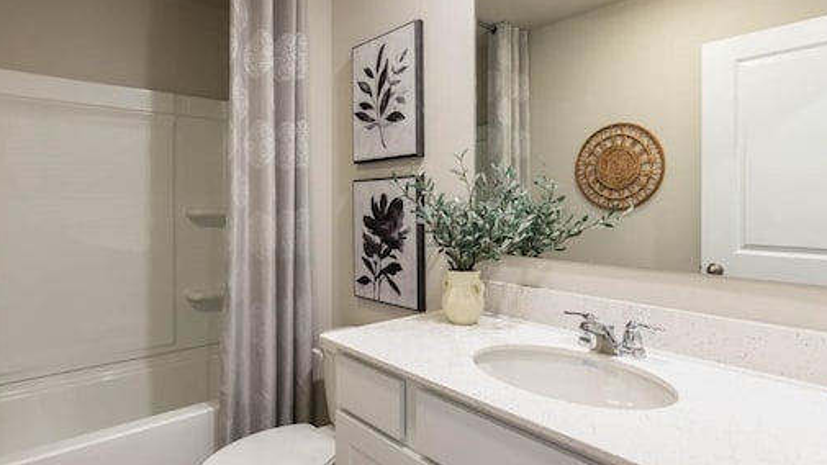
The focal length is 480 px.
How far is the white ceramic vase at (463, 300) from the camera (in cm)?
138.1
